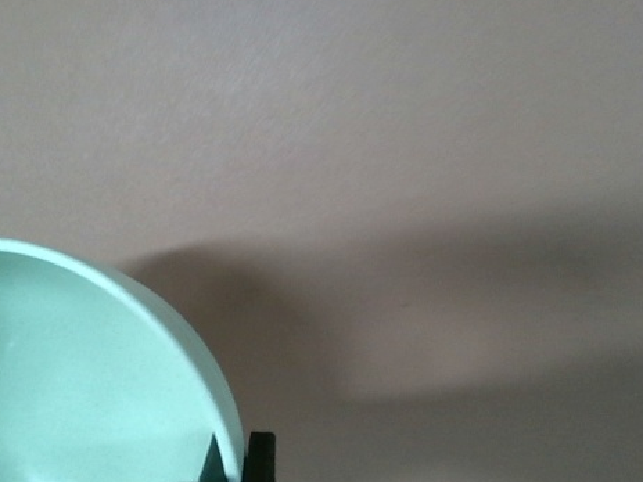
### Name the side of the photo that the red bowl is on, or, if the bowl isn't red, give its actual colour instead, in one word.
Mint

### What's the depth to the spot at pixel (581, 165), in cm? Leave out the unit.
19.3

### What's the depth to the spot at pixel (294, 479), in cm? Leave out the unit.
22.2

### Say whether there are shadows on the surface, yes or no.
Yes, there are soft shadows.

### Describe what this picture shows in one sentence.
Part of a pale mint-green bowl sits at the lower left on a plain beige-grey surface, with a dark gripper tip at its rim and soft shadows to the right.

